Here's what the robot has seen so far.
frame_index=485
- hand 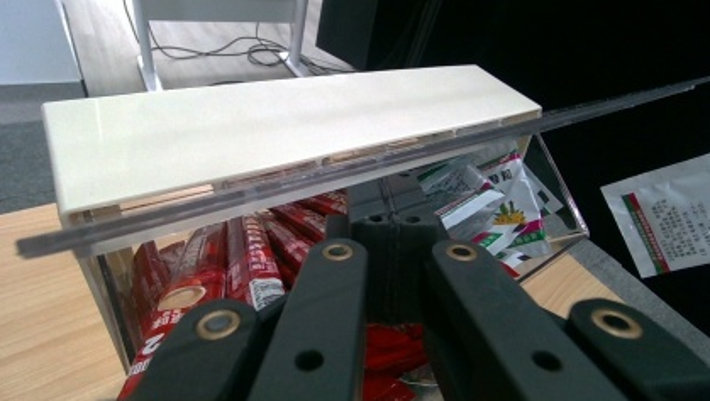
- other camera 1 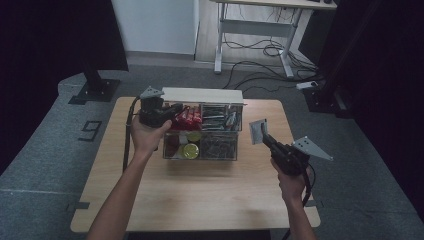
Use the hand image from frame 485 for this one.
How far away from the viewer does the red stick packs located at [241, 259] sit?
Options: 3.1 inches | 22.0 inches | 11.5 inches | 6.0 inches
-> 6.0 inches
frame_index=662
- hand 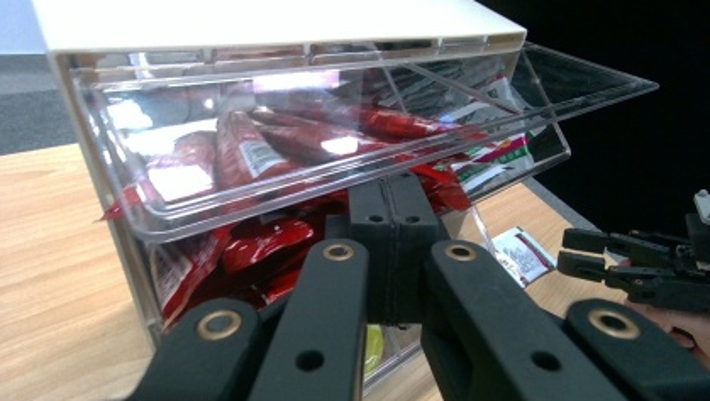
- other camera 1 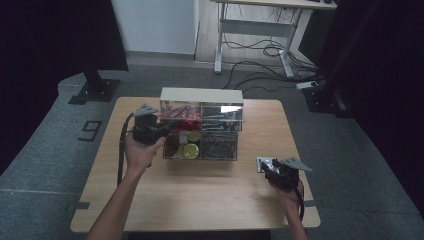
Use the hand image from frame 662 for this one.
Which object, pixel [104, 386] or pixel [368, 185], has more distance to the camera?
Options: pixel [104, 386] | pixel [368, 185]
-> pixel [104, 386]
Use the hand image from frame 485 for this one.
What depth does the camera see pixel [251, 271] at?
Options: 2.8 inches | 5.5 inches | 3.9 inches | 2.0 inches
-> 5.5 inches
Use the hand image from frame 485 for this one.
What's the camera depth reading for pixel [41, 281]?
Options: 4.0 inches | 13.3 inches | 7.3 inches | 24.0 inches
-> 13.3 inches
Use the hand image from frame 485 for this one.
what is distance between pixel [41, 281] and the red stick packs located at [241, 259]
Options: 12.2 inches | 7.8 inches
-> 12.2 inches
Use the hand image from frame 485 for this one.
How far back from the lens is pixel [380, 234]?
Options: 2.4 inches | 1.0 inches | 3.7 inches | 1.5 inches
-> 3.7 inches
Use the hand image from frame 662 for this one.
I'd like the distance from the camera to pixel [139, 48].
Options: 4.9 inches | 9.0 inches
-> 4.9 inches
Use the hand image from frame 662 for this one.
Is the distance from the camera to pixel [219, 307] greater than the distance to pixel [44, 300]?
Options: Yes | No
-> No
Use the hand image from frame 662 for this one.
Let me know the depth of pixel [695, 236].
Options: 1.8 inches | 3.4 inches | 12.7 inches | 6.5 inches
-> 12.7 inches
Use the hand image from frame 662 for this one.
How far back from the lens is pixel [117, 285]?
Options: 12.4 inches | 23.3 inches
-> 12.4 inches
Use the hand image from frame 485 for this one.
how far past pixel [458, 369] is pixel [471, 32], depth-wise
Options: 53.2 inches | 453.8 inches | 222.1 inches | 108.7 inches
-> 53.2 inches
